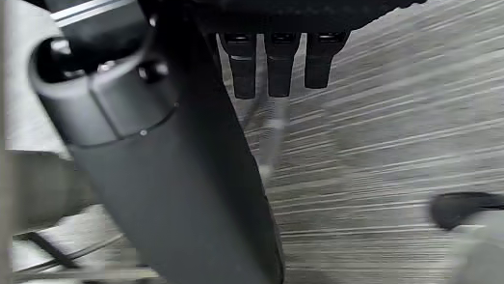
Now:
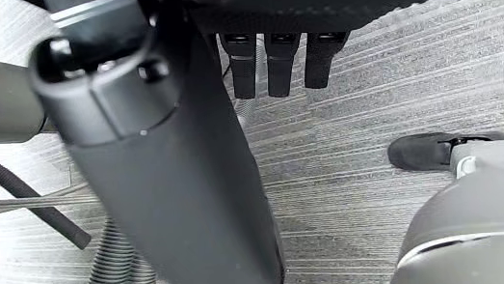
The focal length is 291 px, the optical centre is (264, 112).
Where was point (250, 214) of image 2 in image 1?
on the gripper
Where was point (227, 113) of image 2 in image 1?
on the gripper
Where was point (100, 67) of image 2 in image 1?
on the gripper
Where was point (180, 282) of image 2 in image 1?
on the gripper
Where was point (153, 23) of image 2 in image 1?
on the gripper
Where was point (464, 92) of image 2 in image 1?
out of view
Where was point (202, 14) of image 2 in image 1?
on the gripper
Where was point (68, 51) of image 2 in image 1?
on the gripper
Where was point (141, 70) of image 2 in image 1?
on the gripper
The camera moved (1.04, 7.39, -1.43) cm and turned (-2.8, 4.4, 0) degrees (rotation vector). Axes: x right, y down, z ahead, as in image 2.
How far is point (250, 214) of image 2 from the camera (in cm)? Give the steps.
Same point in image 1: it moves with the camera, so can't triangulate
Depth by eye ≈ 7.0 cm
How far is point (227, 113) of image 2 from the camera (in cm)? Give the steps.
Same point in image 1: it moves with the camera, so can't triangulate
Depth by eye ≈ 6.5 cm
